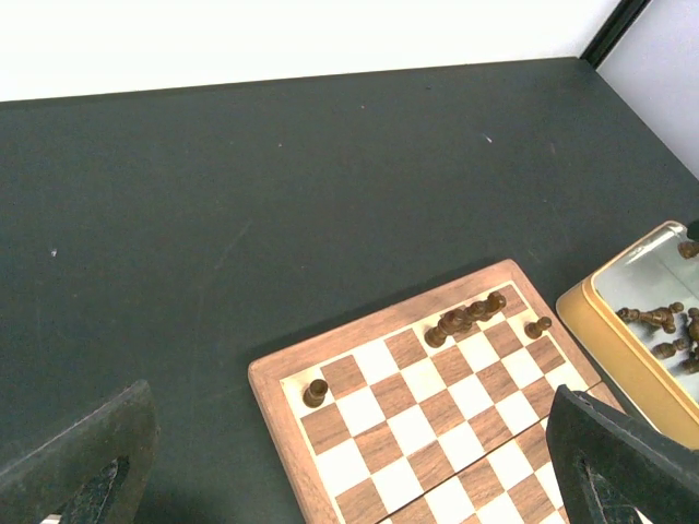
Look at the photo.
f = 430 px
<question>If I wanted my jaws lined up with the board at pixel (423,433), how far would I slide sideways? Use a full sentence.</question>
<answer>I need to move sideways to line up with the board, and the move is 54 mm right.</answer>
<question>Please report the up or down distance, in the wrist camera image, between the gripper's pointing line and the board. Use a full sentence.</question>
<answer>In tool coordinates, the vertical delta from the gripper's pointing axis to the board is 194 mm down.</answer>
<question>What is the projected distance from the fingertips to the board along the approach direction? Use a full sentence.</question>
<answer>The fingertips would draw level with the board after a forward move of 175 mm.</answer>
